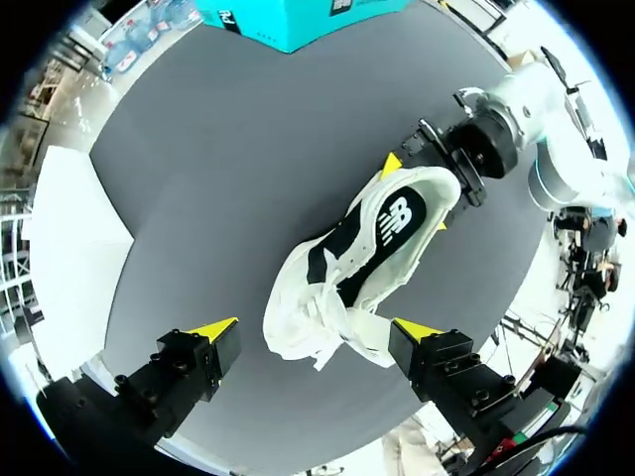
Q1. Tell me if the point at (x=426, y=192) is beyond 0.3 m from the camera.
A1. No

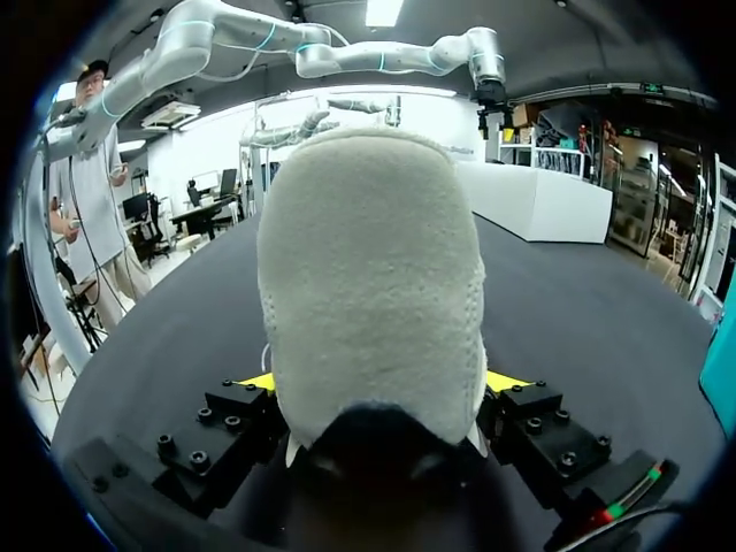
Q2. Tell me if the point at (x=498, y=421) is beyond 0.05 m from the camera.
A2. Yes

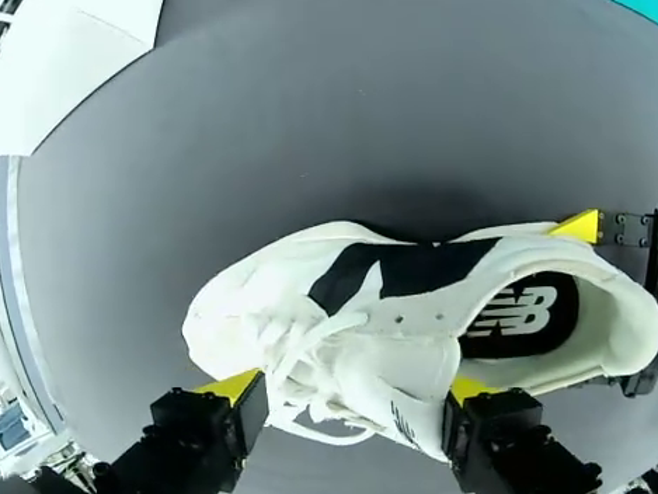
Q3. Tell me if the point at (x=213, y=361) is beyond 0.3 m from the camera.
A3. No

